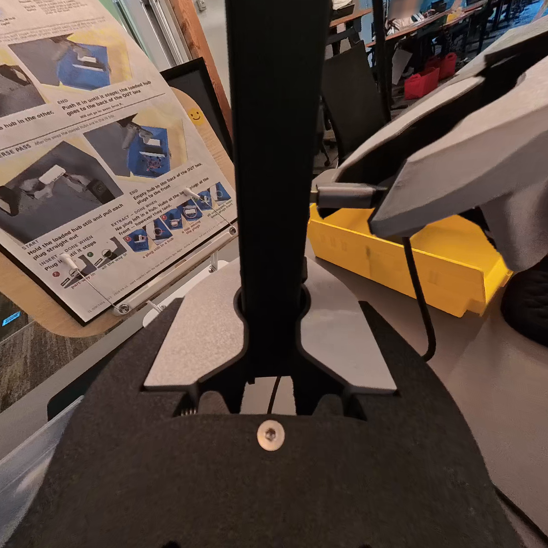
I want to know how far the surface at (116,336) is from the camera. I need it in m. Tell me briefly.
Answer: 0.484 m or so.
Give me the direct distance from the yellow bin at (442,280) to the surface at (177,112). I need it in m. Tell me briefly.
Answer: Looks like 0.433 m.
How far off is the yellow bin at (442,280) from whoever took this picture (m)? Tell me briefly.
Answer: Roughly 0.284 m.
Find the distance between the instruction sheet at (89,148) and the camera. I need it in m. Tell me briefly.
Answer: Roughly 0.290 m from the viewpoint.
